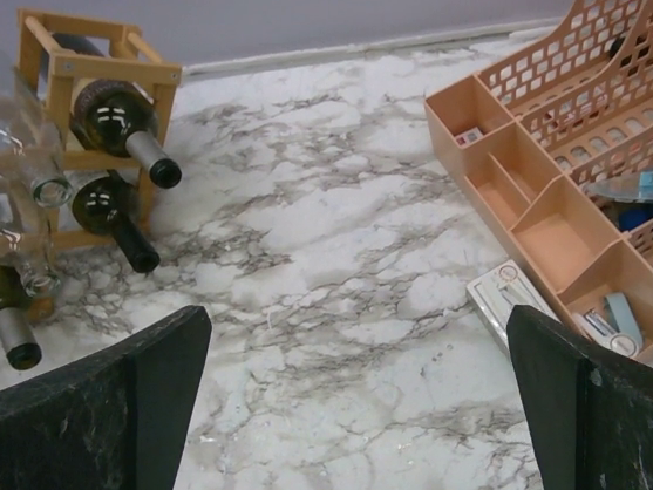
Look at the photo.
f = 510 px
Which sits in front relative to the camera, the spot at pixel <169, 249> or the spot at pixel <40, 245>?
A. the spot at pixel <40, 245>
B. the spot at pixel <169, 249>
A

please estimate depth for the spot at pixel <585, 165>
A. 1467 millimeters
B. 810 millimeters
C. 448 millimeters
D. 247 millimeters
C

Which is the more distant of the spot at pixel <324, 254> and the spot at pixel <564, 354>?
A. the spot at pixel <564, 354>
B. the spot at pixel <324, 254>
B

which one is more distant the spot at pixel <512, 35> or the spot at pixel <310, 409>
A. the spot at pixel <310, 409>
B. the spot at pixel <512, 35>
B

